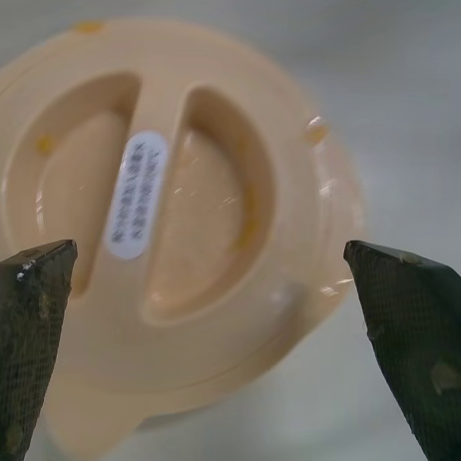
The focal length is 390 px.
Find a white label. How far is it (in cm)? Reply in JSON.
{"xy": [136, 194], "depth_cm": 11.3}
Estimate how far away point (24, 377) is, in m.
0.07
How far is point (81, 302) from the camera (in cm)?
10.8
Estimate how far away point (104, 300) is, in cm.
10.9
